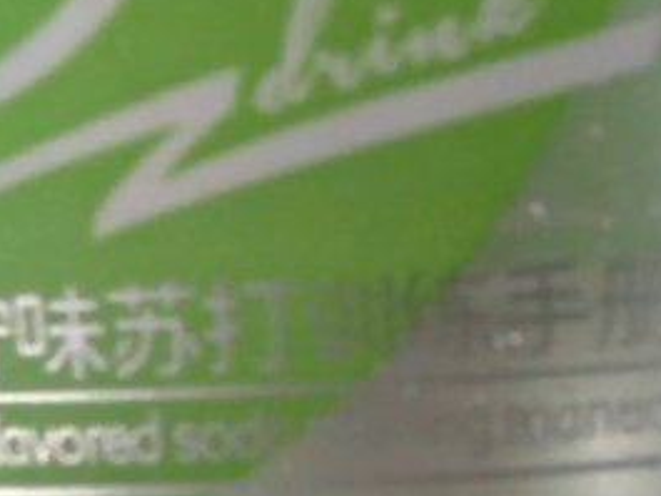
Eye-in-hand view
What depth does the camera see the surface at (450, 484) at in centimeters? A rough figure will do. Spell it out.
five centimetres

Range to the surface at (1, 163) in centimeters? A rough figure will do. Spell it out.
six centimetres

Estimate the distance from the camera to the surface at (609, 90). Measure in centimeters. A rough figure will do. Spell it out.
five centimetres

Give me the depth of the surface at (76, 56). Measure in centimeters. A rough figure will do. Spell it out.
five centimetres

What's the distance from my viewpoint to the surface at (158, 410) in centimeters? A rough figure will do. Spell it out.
six centimetres

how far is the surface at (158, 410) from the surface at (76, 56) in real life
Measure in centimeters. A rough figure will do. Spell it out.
two centimetres

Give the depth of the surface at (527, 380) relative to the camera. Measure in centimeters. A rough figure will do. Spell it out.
five centimetres

